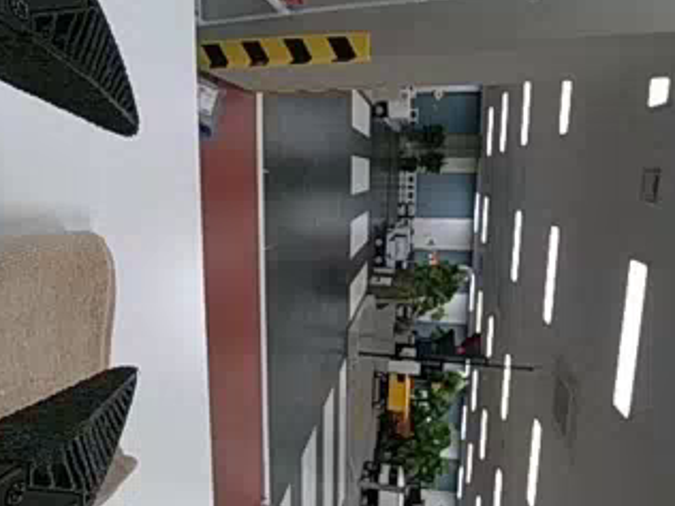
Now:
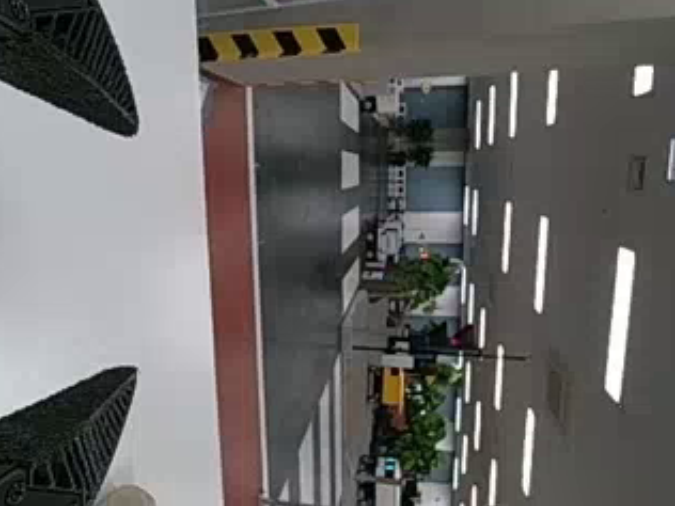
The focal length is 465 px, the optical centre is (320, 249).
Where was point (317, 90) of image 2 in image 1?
[327, 97]
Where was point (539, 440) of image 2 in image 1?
[544, 452]
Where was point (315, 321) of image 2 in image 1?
[321, 326]
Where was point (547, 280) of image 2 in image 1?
[557, 290]
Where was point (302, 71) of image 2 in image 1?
[312, 79]
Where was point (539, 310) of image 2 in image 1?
[547, 321]
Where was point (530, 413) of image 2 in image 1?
[537, 424]
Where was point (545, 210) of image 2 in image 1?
[557, 219]
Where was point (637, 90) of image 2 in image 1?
[652, 102]
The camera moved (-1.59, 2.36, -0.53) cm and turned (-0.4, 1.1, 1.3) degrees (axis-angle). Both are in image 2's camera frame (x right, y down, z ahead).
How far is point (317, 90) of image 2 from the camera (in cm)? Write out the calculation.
In image 1: (327, 97)
Lens distortion: small
With the camera's turn undone = (327, 97) rotated by (0.4, -1.1, -1.3) degrees = (315, 93)
Disparity in y = 93 - 90 = 3 px, too small to triangulate
Depth by eye ≈ 499.7 cm
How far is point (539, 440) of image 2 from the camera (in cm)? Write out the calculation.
In image 1: (544, 452)
Lens distortion: small
With the camera's turn undone = (544, 452) rotated by (0.4, -1.1, -1.3) degrees = (537, 441)
Disparity in x = 537 - 539 = -2 px, too small to triangulate
Depth by eye ≈ 595.7 cm
